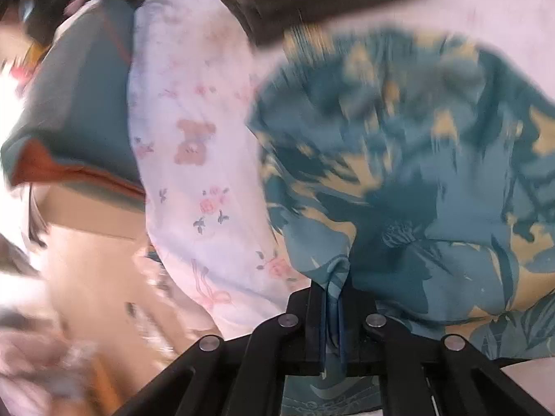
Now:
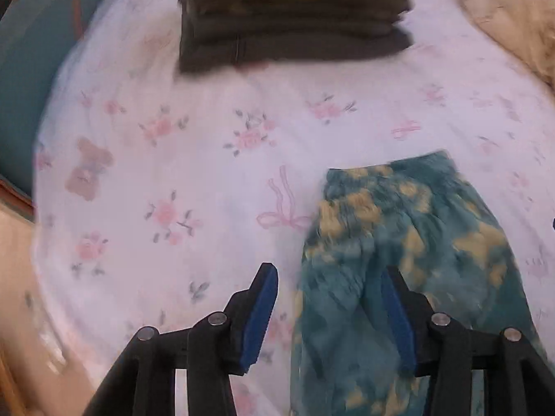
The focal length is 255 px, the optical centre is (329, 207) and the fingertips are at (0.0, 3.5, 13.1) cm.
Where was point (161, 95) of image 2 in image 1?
[246, 67]
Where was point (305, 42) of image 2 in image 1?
out of view
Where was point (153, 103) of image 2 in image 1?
[240, 75]
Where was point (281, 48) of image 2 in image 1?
[335, 6]
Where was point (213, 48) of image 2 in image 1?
[280, 20]
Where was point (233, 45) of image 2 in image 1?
[296, 14]
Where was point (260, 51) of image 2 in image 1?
[319, 12]
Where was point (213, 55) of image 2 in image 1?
[282, 25]
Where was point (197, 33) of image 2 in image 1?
[262, 13]
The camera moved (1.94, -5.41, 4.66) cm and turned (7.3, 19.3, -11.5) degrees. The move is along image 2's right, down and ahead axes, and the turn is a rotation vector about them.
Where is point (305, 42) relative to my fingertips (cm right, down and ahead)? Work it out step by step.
In image 1: out of view, so can't triangulate
Depth ≈ 25.8 cm
Right of the camera ≈ -2.9 cm
Down from the camera ≈ -19.9 cm
Offset = (right, down, depth) − fingertips = (-2.9, -19.9, 25.8) − (0.0, 3.5, 13.1) = (-2.9, -23.4, 12.7) cm
Between the fingers? no
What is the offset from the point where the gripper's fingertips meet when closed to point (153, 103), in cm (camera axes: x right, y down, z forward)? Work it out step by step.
In image 1: (240, 75)
Lens distortion: large, but it has little effect on this depth
Without the rotation = (240, 75) rotated by (-7.3, -19.3, 11.5) degrees = (168, 70)
Shift in y = 70 − 103 = -33 px
Pixels from centre = 70 − 207 = -137 px
Depth = (focal length × move down − pixels from centre × move ahead) / shift = (255 × (-5.41) − (-137) × 4.66) / (-33) = (-1379.55 − (-638.42)) / (-33) = -741.13 / (-33) = 22.5 cm
Right of the camera ≈ -20.5 cm
Down from the camera ≈ -12.2 cm
Offset = (right, down, depth) − fingertips = (-20.5, -12.2, 22.5) − (0.0, 3.5, 13.1) = (-20.5, -15.7, 9.4) cm
Between the fingers? no
